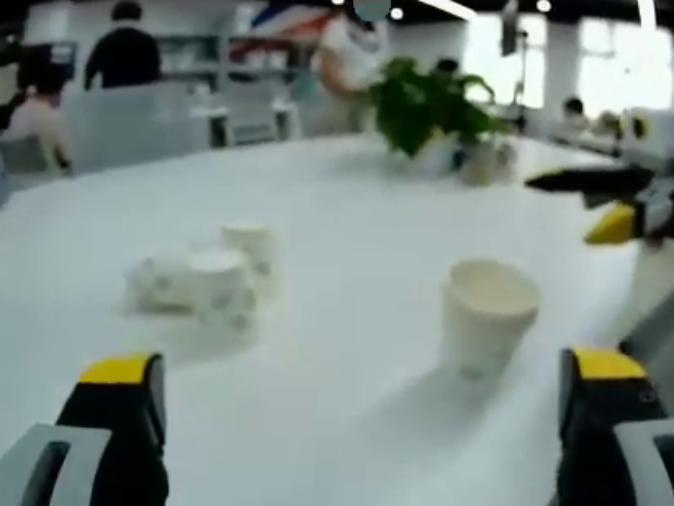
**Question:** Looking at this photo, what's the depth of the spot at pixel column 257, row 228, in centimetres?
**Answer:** 34.7 centimetres, roughly.

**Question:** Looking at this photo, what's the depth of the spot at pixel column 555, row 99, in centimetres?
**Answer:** 432.2 centimetres, roughly.

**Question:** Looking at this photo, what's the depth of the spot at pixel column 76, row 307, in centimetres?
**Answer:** 32.9 centimetres, roughly.

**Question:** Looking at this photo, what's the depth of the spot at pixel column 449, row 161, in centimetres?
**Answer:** 87.7 centimetres, roughly.

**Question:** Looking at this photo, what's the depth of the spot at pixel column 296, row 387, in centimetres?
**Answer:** 27.2 centimetres, roughly.

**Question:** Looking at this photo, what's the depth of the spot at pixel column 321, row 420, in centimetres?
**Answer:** 24.2 centimetres, roughly.

